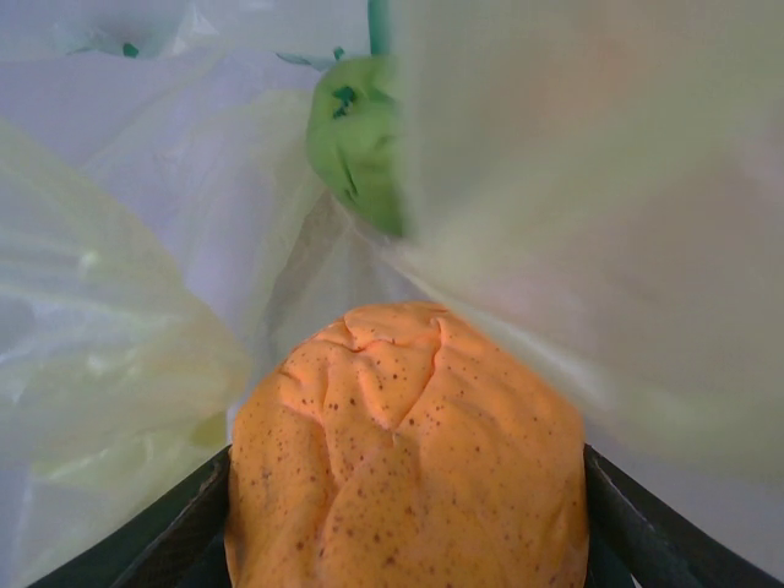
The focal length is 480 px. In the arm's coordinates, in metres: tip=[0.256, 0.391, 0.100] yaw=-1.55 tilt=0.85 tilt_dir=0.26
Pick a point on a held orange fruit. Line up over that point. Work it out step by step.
Held orange fruit: pixel (406, 418)
Where the gripper would land: (406, 469)
Offset right in the image ≈ 0.005 m
Offset up in the image ≈ 0.007 m
Image right, in the arm's axes = (cos(yaw), sin(yaw)) = (cos(-1.55), sin(-1.55)) = (0.021, -1.000)
Image up, in the arm's axes = (-sin(yaw), cos(yaw)) = (1.000, 0.021)
Move = offset right * image right + offset up * image up = 0.005 * (0.021, -1.000) + 0.007 * (1.000, 0.021) = (0.007, -0.005) m
New position = tip + move = (0.256, 0.391) + (0.007, -0.005) = (0.263, 0.386) m
Length of the move = sqrt(0.007^2 + (-0.005)^2) = 0.009 m
Lined up to begin with (within 0.02 m)? 0.009 < 0.02, so yes
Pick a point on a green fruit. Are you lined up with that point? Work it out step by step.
Green fruit: pixel (355, 153)
Where the gripper would land: (406, 469)
Offset right in the image ≈ -0.025 m
Offset up in the image ≈ 0.102 m
Image right, in the arm's axes = (cos(yaw), sin(yaw)) = (cos(-1.55), sin(-1.55)) = (0.021, -1.000)
Image up, in the arm's axes = (-sin(yaw), cos(yaw)) = (1.000, 0.021)
Move = offset right * image right + offset up * image up = -0.025 * (0.021, -1.000) + 0.102 * (1.000, 0.021) = (0.101, 0.027) m
New position = tip + move = (0.256, 0.391) + (0.101, 0.027) = (0.357, 0.418) m
Length of the move = sqrt(0.101^2 + 0.027^2) = 0.105 m
Lined up (within 0.02 m)? 0.105 >= 0.02, so no
